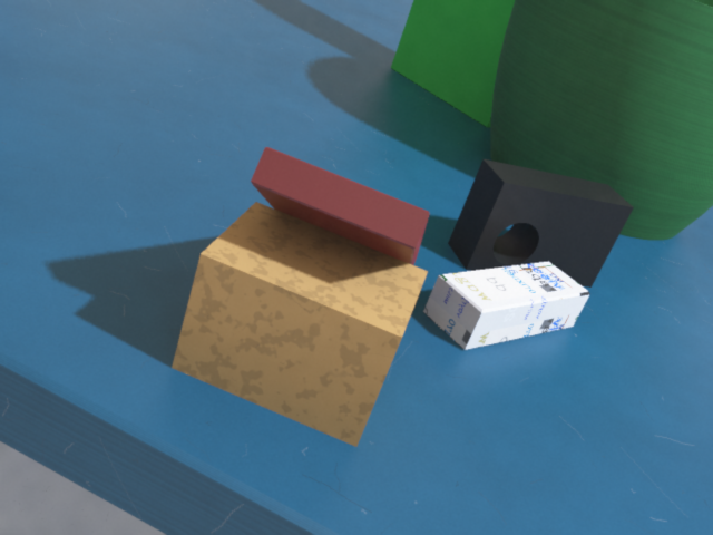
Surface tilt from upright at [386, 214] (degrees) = 31
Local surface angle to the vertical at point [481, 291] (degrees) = 90
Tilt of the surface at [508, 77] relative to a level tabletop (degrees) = 79
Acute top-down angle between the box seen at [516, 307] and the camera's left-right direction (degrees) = 37
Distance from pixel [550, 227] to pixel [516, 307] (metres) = 0.068
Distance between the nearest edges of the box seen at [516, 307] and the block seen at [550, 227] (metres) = 0.014
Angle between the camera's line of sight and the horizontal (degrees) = 27
